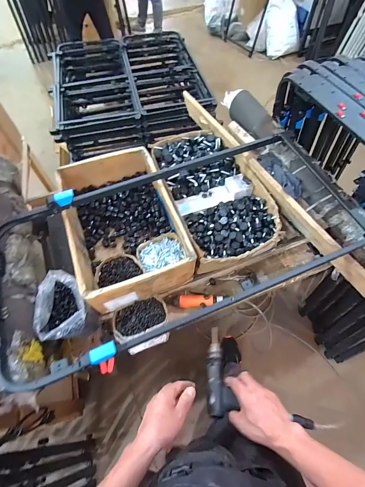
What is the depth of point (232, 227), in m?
0.848
